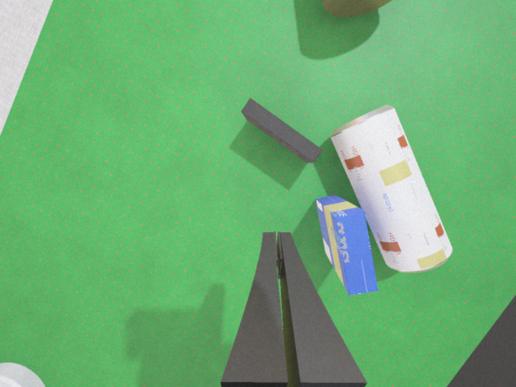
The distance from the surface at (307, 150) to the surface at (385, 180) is 2.5 inches.
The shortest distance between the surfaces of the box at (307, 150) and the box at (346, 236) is 1.4 inches.
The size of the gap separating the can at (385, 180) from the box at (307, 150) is 0.5 inches.
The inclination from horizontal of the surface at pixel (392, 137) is 19°.
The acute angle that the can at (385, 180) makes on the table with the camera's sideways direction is 65°.
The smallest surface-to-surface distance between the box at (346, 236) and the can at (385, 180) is 0.5 inches.
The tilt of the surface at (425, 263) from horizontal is 12°.
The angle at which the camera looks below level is 82°.
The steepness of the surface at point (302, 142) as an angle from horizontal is 0°.
